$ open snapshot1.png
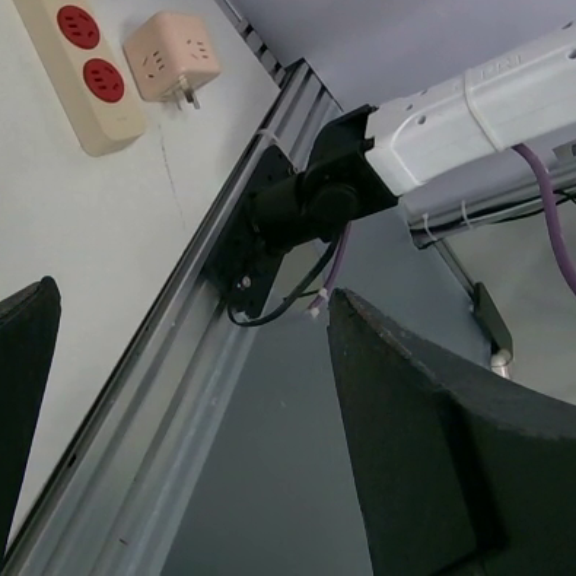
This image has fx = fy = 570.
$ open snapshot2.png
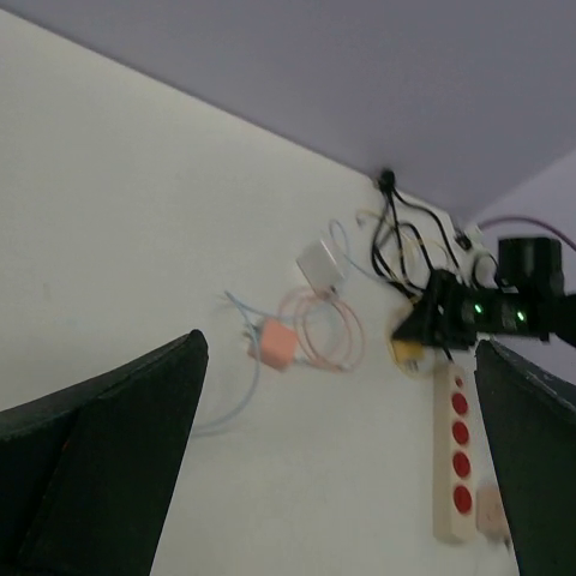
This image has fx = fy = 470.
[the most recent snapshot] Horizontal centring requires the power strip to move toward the left.
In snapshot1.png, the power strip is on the left.
